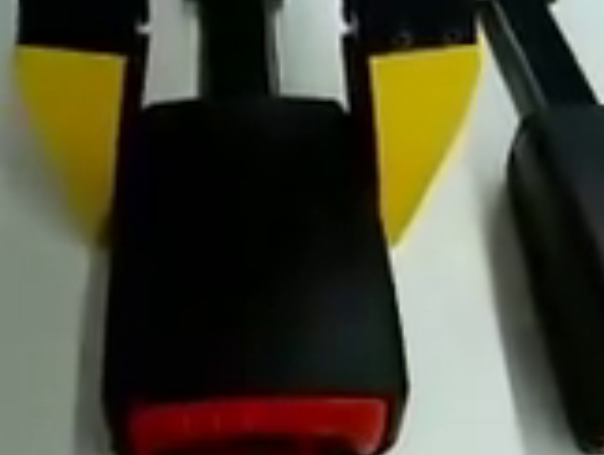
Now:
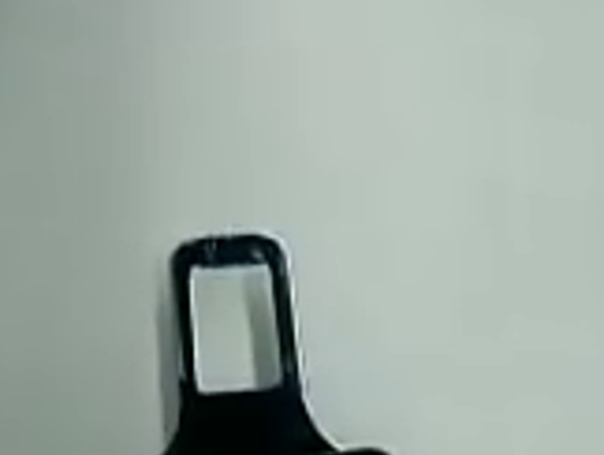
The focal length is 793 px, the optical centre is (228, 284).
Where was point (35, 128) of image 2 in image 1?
out of view
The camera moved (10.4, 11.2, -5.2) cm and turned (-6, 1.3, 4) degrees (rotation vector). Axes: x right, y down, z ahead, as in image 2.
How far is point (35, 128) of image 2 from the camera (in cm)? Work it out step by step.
In image 1: out of view, so can't triangulate
Depth ~ 17.5 cm
